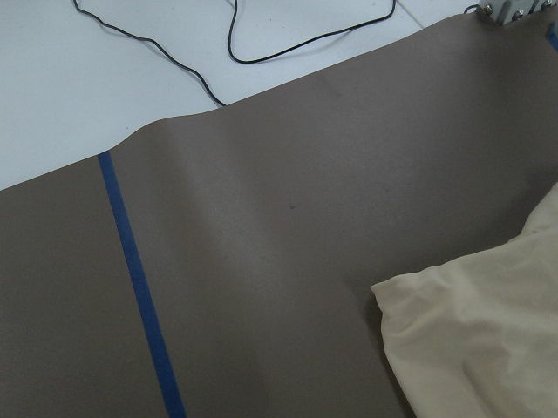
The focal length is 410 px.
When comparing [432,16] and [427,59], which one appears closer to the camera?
[427,59]

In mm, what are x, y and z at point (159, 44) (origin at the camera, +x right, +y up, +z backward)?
(-164, 229, -556)

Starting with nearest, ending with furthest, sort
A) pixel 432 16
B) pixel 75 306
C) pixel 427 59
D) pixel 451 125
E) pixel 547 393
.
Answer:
pixel 547 393
pixel 75 306
pixel 451 125
pixel 427 59
pixel 432 16

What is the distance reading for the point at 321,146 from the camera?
325 millimetres

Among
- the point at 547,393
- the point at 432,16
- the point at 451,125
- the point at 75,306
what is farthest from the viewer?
the point at 432,16

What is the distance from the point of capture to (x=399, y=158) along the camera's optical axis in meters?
0.32

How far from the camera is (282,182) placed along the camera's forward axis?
312mm

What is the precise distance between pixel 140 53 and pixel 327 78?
315 millimetres

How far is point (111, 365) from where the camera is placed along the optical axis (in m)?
0.26

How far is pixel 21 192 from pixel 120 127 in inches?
7.37

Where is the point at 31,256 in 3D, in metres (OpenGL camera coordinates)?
(-0.182, -0.033, -0.297)

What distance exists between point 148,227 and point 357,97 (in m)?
0.20

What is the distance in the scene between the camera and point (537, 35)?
0.36 metres

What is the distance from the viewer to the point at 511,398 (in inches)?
9.09

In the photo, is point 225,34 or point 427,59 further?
point 225,34

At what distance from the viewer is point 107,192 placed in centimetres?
31.8

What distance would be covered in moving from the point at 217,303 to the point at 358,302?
9.3 centimetres

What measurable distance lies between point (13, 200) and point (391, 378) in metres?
0.31

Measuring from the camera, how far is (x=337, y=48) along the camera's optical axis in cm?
53.1

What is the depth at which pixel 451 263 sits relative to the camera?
0.27 meters

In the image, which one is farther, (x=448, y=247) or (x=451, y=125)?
(x=451, y=125)

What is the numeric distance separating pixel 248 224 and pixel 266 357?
0.09 metres

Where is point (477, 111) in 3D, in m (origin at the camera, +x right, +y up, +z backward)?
(0.161, 0.081, -0.331)
